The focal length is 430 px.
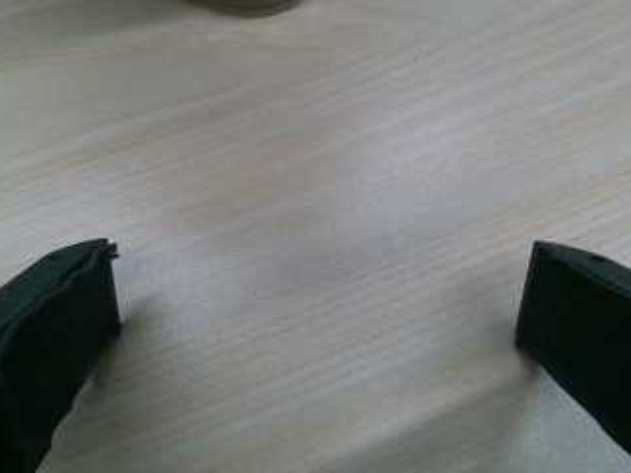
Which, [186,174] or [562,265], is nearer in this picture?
[562,265]

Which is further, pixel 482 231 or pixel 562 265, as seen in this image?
pixel 482 231

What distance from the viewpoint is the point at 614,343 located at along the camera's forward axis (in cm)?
7.2

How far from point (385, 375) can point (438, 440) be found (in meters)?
0.017

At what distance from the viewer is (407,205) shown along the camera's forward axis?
118 millimetres

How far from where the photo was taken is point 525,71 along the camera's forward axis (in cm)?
14.2

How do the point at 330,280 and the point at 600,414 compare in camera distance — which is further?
the point at 330,280

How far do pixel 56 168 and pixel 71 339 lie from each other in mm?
66

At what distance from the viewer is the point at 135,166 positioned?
117mm

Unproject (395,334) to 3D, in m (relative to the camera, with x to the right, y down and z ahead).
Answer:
(0.019, 0.023, 0.103)

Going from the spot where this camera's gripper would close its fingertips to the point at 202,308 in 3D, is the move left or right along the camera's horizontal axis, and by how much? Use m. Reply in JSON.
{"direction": "left", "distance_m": 0.027}

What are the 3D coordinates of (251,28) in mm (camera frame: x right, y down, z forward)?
(-22, -70, 143)

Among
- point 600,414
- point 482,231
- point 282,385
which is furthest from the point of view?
point 482,231

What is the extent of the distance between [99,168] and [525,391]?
0.121m

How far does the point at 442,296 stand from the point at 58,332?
0.084 metres

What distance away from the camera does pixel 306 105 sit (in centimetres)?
13.0

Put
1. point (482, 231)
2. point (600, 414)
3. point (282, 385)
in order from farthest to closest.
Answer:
point (482, 231)
point (282, 385)
point (600, 414)

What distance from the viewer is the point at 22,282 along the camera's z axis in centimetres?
6.7

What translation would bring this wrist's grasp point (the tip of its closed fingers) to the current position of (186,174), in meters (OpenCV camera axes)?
(-0.036, -0.025, 0.003)

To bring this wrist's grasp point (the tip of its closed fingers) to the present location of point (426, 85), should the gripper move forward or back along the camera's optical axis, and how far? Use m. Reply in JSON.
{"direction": "forward", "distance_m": 0.023}

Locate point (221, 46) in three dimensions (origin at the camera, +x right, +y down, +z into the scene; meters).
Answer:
(-0.031, -0.063, 0.139)

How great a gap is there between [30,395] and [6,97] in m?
0.107

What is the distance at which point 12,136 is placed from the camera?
0.387 feet

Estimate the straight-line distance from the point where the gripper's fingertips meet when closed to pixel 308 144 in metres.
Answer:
0.036

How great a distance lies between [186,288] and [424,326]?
0.191ft

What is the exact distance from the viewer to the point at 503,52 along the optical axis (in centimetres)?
14.6

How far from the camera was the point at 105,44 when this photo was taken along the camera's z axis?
13.6 cm
